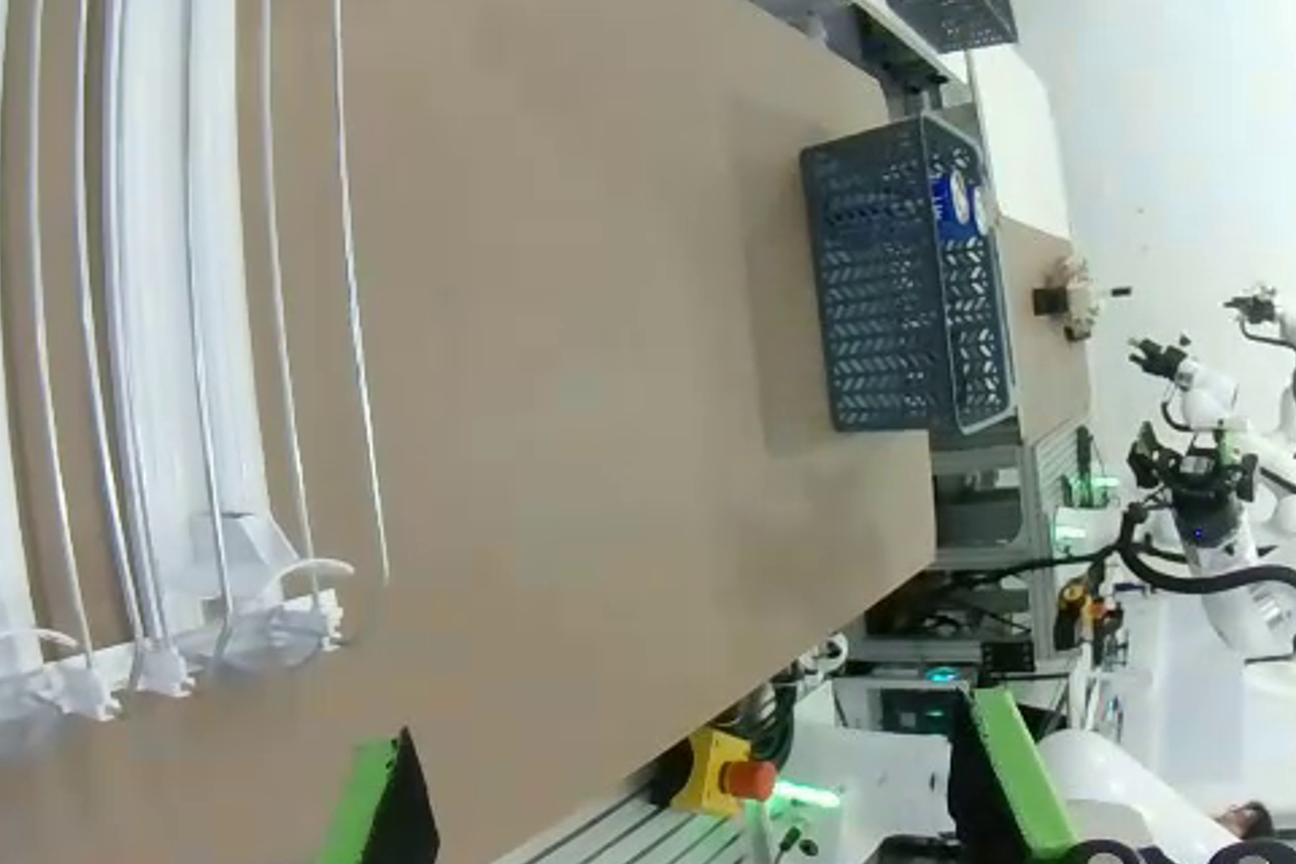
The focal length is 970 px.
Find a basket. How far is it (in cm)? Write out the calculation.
Location: (905, 260)
Edges: (889, 126), (926, 429)
Apparent size = √((926 − 889)² + (429 − 126)²) = 305 px
Actual size ≈ 28.3 cm
Depth = focal length × actual size ÷ apparent size = 970 × 28.3 ÷ 305 = 90.0 cm
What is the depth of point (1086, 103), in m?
3.769
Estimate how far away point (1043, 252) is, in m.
2.697
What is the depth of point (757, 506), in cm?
78.4
